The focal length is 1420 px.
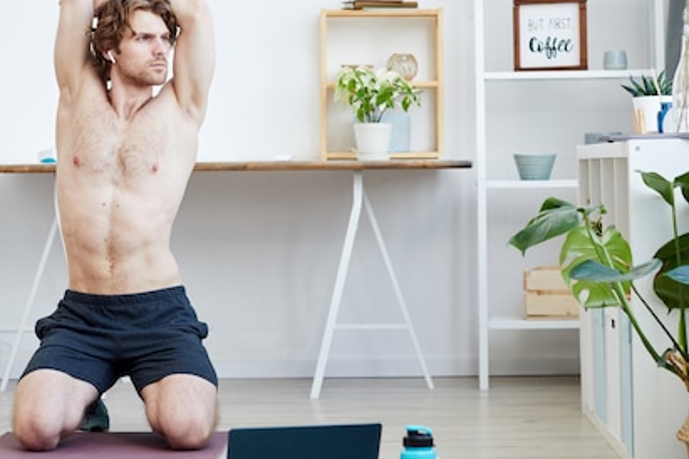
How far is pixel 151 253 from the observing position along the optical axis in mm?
3585

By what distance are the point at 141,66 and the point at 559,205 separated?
44.0 inches

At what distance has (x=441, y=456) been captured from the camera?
345 cm

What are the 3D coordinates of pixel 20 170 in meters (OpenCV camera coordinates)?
(-1.02, -0.19, 4.45)

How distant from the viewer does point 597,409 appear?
12.6ft

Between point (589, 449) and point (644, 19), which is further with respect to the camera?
point (644, 19)

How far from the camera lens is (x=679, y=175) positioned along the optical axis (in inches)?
125

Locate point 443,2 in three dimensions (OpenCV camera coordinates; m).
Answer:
(0.34, -0.78, 4.87)

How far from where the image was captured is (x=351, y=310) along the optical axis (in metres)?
4.93

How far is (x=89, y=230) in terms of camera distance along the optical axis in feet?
11.8

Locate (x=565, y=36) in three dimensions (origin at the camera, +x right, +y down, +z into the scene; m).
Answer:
(0.72, -0.63, 4.66)

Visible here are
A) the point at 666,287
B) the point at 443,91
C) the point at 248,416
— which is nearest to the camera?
the point at 666,287

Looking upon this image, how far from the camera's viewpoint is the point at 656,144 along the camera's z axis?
10.4ft

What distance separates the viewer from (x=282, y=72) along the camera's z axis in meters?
4.86

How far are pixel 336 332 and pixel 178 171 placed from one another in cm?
143

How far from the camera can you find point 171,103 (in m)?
3.70

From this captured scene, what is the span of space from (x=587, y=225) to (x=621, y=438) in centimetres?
60

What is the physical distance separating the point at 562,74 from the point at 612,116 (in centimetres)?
39

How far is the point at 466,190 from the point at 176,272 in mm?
1539

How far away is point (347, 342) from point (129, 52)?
1.69 metres

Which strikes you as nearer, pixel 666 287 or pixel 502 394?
pixel 666 287

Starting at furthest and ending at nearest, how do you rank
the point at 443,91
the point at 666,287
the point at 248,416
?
the point at 443,91 → the point at 248,416 → the point at 666,287

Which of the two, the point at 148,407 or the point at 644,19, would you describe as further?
the point at 644,19
